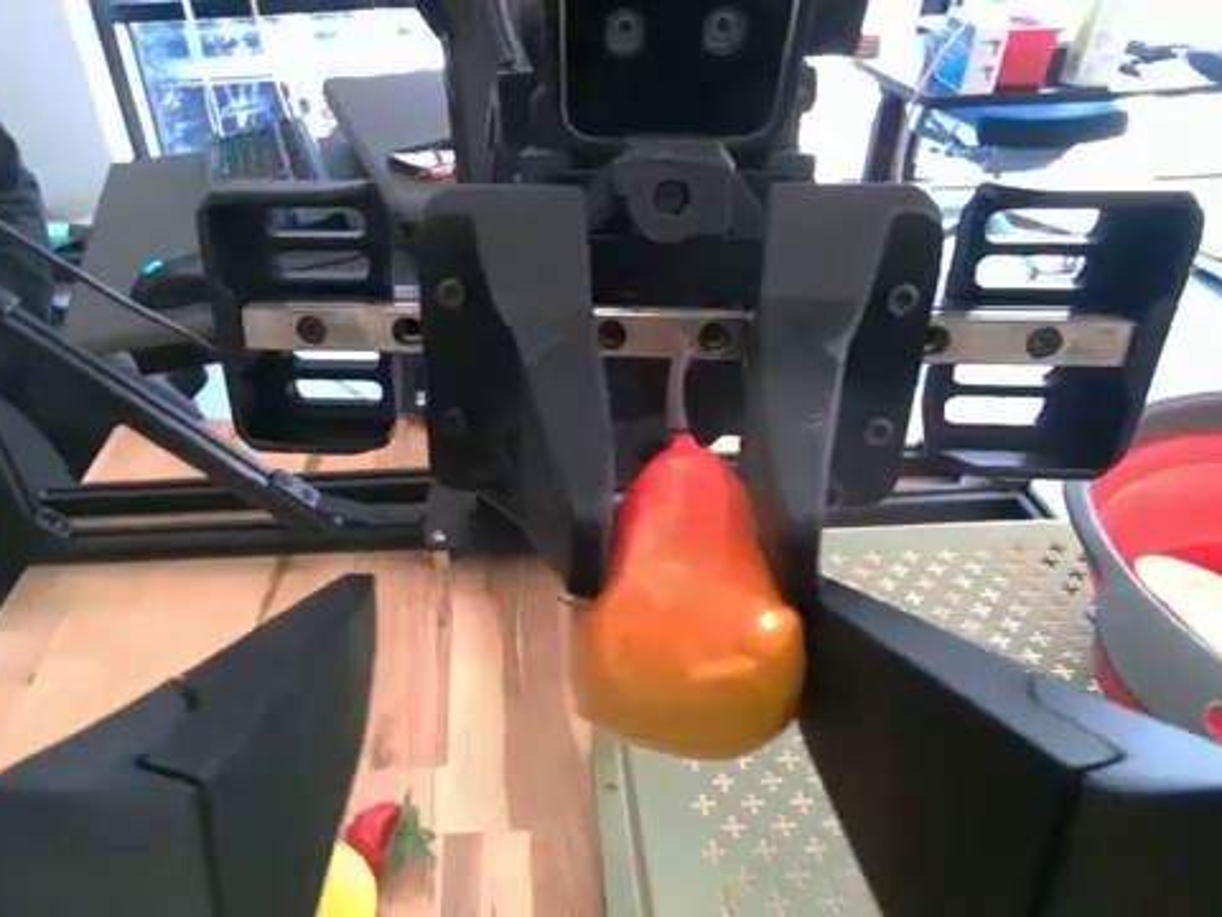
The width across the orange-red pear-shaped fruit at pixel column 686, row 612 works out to 1 inch.
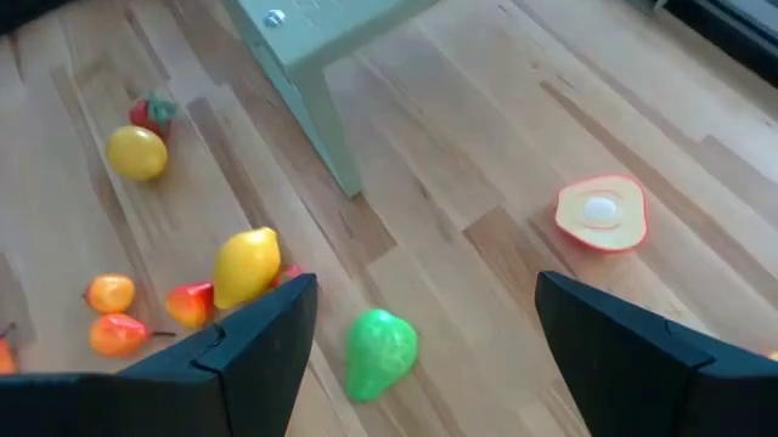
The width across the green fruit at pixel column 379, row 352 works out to 2 inches.
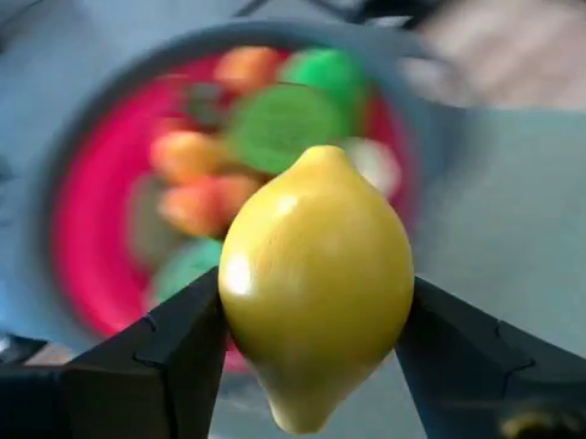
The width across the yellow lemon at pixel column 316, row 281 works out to 2 inches.
